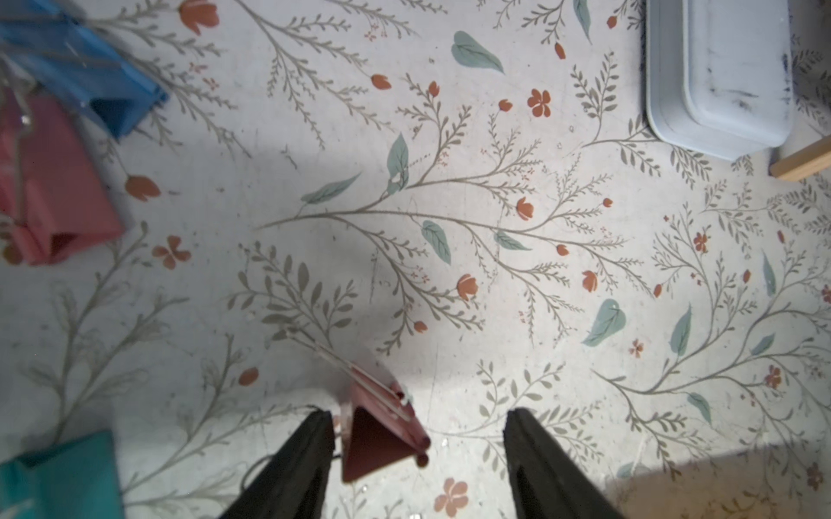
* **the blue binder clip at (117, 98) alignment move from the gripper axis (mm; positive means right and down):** (-107, -89)
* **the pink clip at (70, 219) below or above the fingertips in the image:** above
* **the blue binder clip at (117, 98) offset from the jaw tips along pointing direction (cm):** 6
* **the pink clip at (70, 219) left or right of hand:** left
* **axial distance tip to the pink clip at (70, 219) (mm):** 31
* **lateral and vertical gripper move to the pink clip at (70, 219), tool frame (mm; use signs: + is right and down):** (-116, -55)
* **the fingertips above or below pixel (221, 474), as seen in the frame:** above
